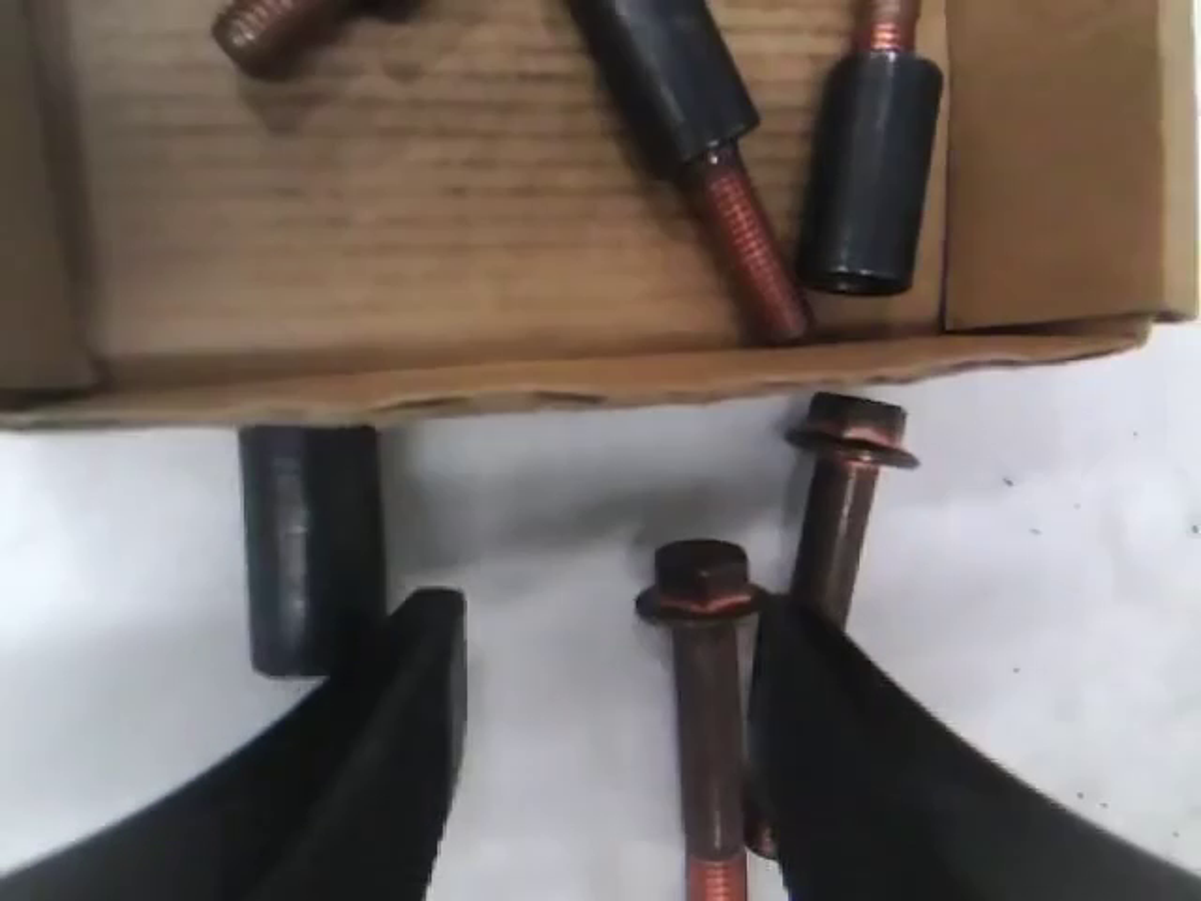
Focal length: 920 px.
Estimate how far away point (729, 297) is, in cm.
14.7
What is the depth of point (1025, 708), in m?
0.168
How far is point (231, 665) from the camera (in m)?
0.131
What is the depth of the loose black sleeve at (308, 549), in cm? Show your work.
Real size ≈ 1.7 cm
Edges: (246, 553), (383, 546)
Size in the image = sqrt((383 - 246)^2 + (553 - 546)^2) = 137 px
Distance = focal length * real size / size in the image = 920 * 1.7 / 137 = 11.4 cm
